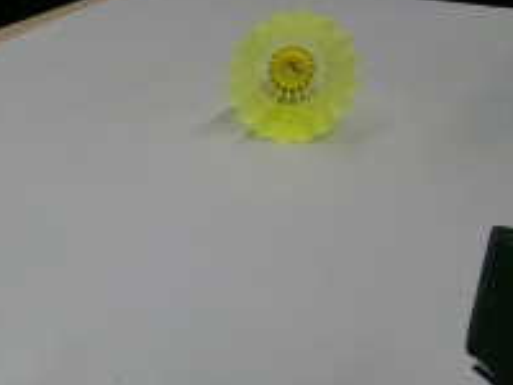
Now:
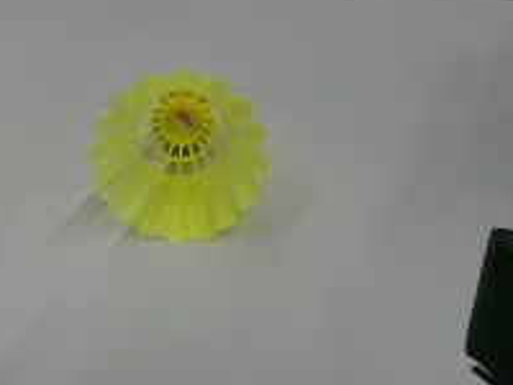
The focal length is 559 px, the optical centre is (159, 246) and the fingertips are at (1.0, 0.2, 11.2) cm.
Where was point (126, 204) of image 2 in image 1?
[248, 115]
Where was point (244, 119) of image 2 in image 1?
[343, 53]
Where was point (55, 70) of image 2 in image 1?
[182, 44]
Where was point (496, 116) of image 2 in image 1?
out of view
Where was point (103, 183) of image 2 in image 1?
[236, 95]
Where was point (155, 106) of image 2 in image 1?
[274, 51]
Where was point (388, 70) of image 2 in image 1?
[461, 55]
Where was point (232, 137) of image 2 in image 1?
[331, 71]
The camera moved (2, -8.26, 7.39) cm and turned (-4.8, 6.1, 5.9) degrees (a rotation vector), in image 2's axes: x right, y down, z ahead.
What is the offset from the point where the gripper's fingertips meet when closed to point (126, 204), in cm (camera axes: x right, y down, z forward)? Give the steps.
Same point in image 1: (248, 115)
Lens distortion: small
Corrected for the turn = (248, 115) rotated by (4.8, -6.1, -5.9) degrees = (173, 61)
Shift in y = 61 - 204 = -143 px
Pixels from centre = 61 - 246 = -185 px
Depth = (focal length * move down - pixels from centre * move ahead) / shift = (559 * (-8.26) - (-185) * 7.39) / (-143) = (-4617.34 - (-1367.15)) / (-143) = -3250.19 / (-143) = 22.7 cm
Right of the camera = (x - centre x) * depth / focal length = (126 - 159) * 22.7 / 559 = -1.3 cm
Down from the camera = (y - centre y) * depth / focal length = (204 - 246) * 22.7 / 559 = -1.7 cm
From the fingertips = (right, down, depth) - fingertips = (-1.3, -1.7, 22.7) - (1.0, 0.2, 11.2) = (-2.3, -1.9, 11.5) cm
Between the fingers? no
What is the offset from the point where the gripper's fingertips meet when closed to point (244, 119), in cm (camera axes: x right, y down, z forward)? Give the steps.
Same point in image 1: (343, 53)
Lens distortion: small
Corrected for the turn = (343, 53) rotated by (4.8, -6.1, -5.9) degrees = (261, -10)
Shift in y = -10 - 119 = -129 px
Pixels from centre = -10 - 246 = -256 px
Depth = (focal length * move down - pixels from centre * move ahead) / shift = (559 * (-8.26) - (-256) * 7.39) / (-129) = (-4617.34 - (-1891.84)) / (-129) = -2725.5 / (-129) = 21.1 cm
Right of the camera = (x - centre x) * depth / focal length = (244 - 159) * 21.1 / 559 = 3.2 cm
Down from the camera = (y - centre y) * depth / focal length = (119 - 246) * 21.1 / 559 = -4.8 cm
From the fingertips = (right, down, depth) - fingertips = (3.2, -4.8, 21.1) - (1.0, 0.2, 11.2) = (2.2, -5.0, 9.9) cm
Between the fingers? no
